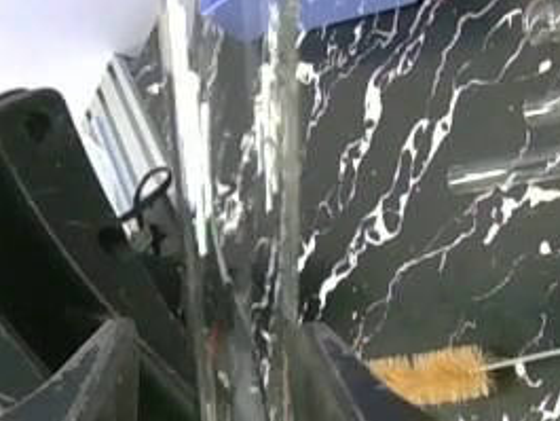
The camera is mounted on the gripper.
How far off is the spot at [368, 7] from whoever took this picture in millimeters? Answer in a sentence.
The distance between the lens and the spot at [368, 7] is 514 mm.
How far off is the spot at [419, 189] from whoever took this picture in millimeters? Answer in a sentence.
The distance between the lens and the spot at [419, 189] is 469 mm.
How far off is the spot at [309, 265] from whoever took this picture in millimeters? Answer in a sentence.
The distance between the lens and the spot at [309, 265] is 537 mm.
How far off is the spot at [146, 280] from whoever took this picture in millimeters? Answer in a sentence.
The distance between the lens and the spot at [146, 280] is 192 mm.
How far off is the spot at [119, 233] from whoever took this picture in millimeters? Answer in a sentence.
The distance between the lens and the spot at [119, 233] is 197 mm.
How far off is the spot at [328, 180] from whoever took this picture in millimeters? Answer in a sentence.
The distance between the lens and the spot at [328, 180] is 535 mm.
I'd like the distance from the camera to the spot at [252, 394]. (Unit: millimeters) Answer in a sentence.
Along the camera's viewing axis, the spot at [252, 394] is 129 mm out.
